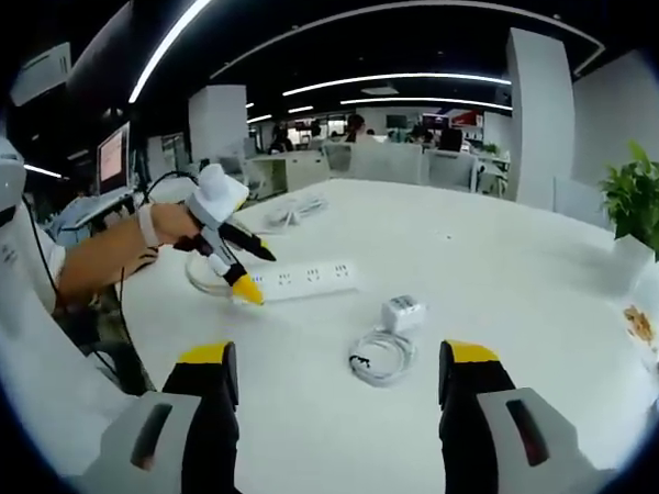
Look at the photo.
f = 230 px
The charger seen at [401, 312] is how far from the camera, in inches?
~10.1 in

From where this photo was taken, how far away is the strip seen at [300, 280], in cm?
~35.3 cm

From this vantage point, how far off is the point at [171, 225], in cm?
~27.5 cm

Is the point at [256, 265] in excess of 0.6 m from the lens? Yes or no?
No

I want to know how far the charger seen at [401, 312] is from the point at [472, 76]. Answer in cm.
~518.7 cm

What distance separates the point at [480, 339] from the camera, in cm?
~23.5 cm

